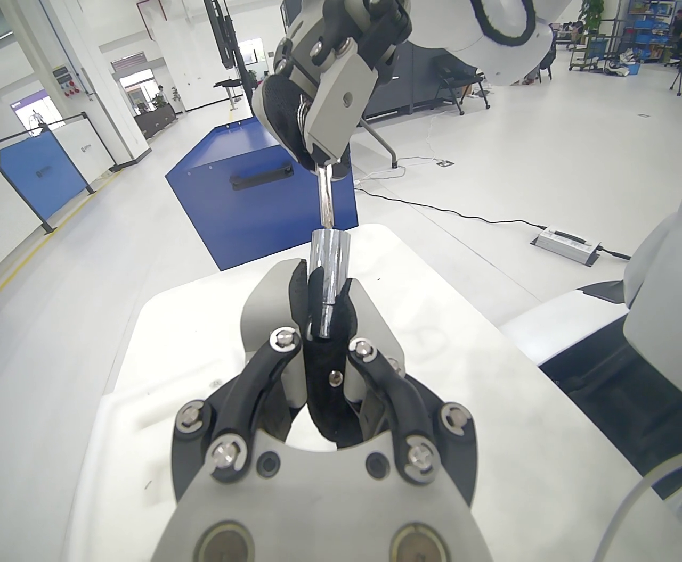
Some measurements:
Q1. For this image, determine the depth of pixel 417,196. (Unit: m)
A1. 2.00 meters

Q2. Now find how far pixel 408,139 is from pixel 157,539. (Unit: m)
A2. 3.70 meters

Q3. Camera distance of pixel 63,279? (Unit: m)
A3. 2.08 meters

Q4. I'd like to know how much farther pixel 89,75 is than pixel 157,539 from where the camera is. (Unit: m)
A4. 3.70 meters

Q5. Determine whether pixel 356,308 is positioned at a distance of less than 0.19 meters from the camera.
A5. yes

